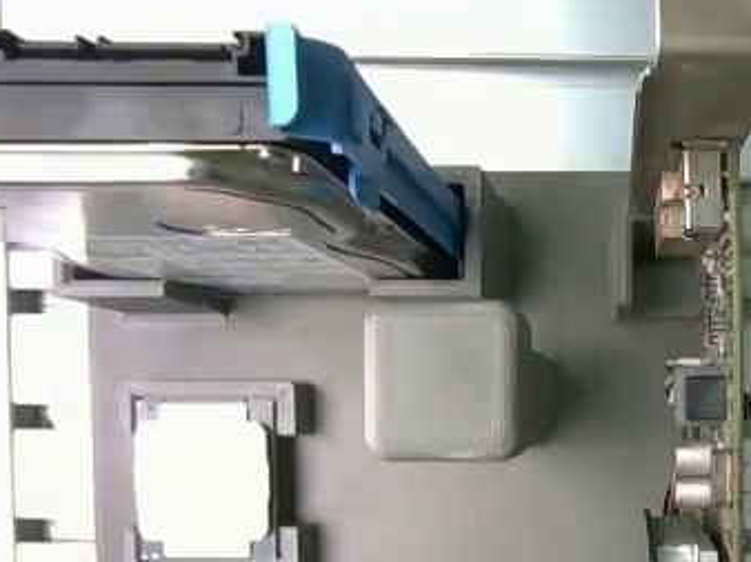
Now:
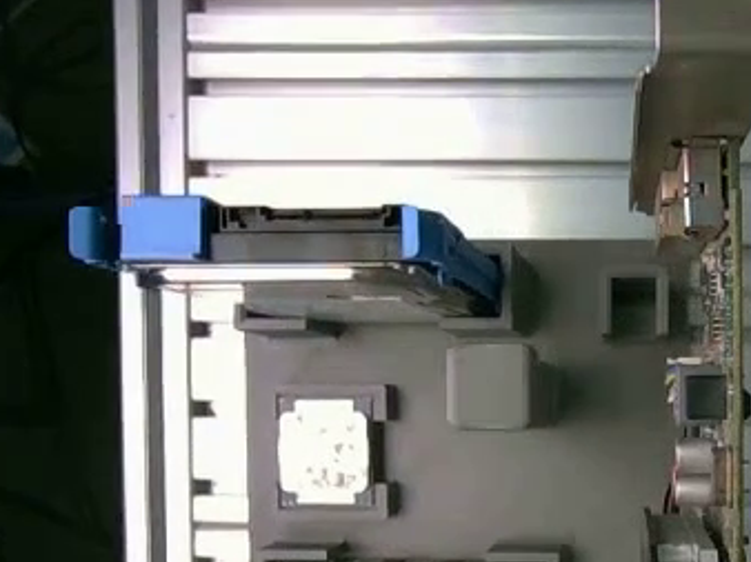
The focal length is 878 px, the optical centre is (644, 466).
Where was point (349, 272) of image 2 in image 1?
[179, 163]
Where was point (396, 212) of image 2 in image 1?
[258, 45]
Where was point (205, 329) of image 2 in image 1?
[35, 302]
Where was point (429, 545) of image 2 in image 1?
out of view
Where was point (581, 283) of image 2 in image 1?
[584, 233]
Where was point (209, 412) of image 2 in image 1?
[44, 421]
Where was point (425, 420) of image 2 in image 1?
[355, 434]
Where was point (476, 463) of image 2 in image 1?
[430, 495]
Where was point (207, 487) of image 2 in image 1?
[39, 530]
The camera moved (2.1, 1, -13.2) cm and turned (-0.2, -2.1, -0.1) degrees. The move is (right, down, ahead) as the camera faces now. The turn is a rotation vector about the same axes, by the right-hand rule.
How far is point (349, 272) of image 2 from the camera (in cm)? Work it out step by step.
Same point in image 1: (179, 163)
Lens distortion: small
Corrected for the turn = (179, 163) rotated by (0.2, 2.1, 0.1) degrees = (219, 164)
Shift in x = 219 − 349 = -130 px
Pixels from centre = 219 − 644 = -425 px
Depth = (focal length × move right − pixels from centre × move ahead) ÷ shift = (878 × 2.1 − (-425) × (-13.2)) ÷ (-130) = (1843.8 − 5610) ÷ (-130) = -3766.2 ÷ (-130) = 29.0 cm
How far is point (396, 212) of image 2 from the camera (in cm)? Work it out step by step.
Same point in image 1: (258, 45)
Lens distortion: small
Corrected for the turn = (258, 45) rotated by (0.2, 2.1, 0.1) degrees = (296, 47)
Shift in y = 47 − 212 = -165 px
Pixels from centre = 47 − 466 = -419 px
Depth = (focal length × move down − pixels from centre × move ahead) ÷ shift = (878 × 1 − (-419) × (-13.2)) ÷ (-165) = (878 − 5530.8) ÷ (-165) = -4652.8 ÷ (-165) = 28.2 cm
